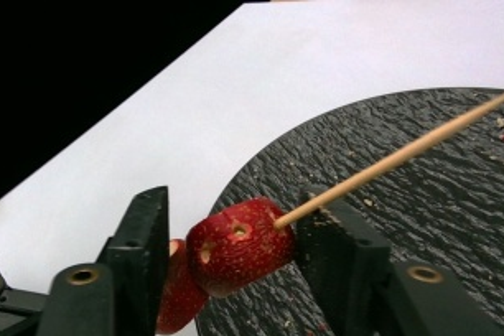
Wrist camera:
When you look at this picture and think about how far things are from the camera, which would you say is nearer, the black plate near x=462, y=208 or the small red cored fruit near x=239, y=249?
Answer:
It looks like the small red cored fruit is nearer.
